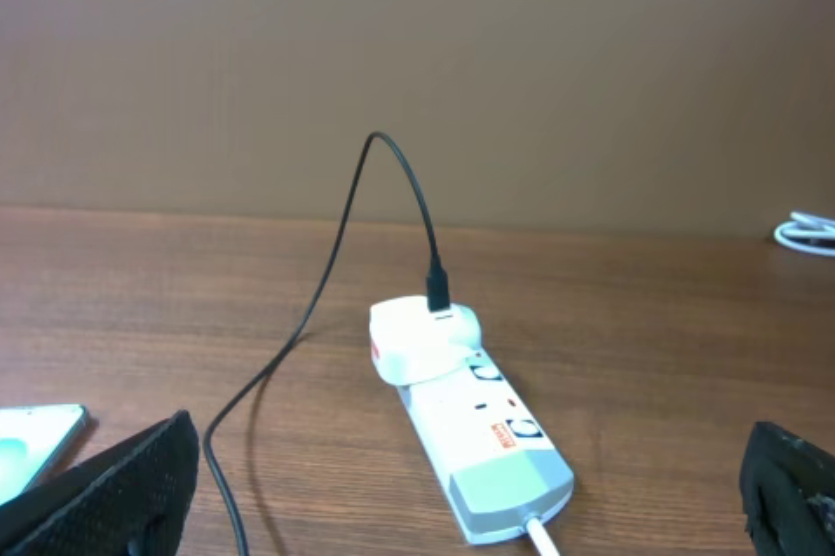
The side offset from the fingertips to the phone works out to 0.264 m to the left.
Along the gripper's pointing direction, the phone lies ahead of the fingertips by 0.171 m.
